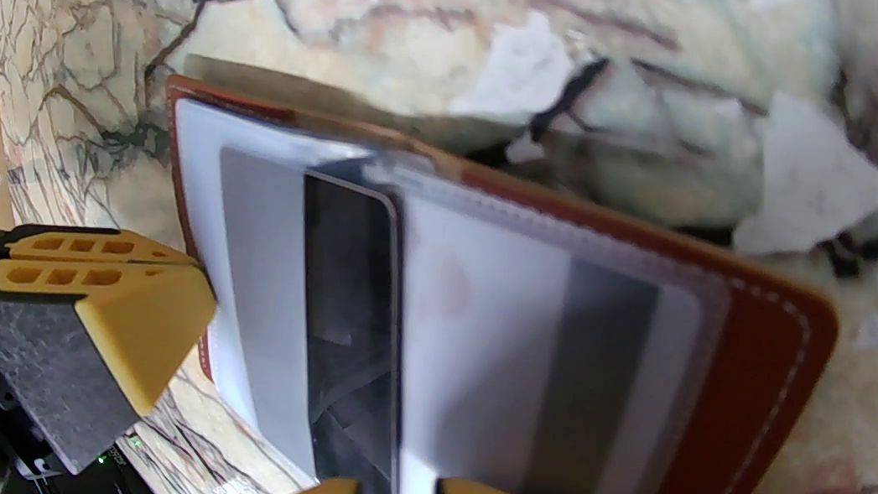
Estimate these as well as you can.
Can you tell me how I should move the hand, sideways, vertically and forward or back, to get to the card holder at (757, 346) (mm)? Answer in JSON. Count right and down and forward as positive.
=> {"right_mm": 42, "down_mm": -40, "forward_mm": -17}
